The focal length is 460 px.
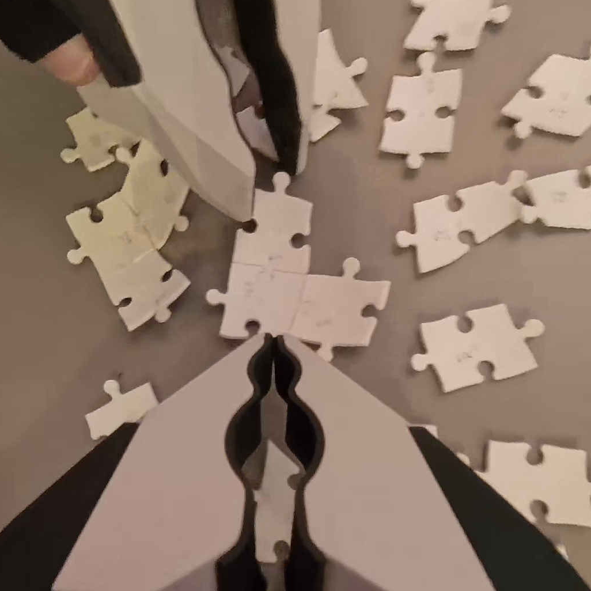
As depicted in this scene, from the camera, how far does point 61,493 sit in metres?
0.072

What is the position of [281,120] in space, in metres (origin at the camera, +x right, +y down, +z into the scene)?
(-0.005, -0.056, 0.170)

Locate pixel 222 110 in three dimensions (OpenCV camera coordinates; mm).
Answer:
(-21, -49, 140)

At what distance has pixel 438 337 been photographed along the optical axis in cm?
16.0

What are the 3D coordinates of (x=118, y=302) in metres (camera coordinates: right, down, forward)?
(-0.068, 0.005, 0.179)

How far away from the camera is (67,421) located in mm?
169

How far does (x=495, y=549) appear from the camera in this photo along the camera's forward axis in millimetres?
66

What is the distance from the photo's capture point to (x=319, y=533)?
0.067 metres

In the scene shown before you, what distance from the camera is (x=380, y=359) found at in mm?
162

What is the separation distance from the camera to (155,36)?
0.123 metres

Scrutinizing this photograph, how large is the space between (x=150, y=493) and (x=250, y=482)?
88 millimetres

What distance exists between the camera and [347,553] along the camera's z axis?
0.064 m

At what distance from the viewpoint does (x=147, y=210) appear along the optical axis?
0.615 feet
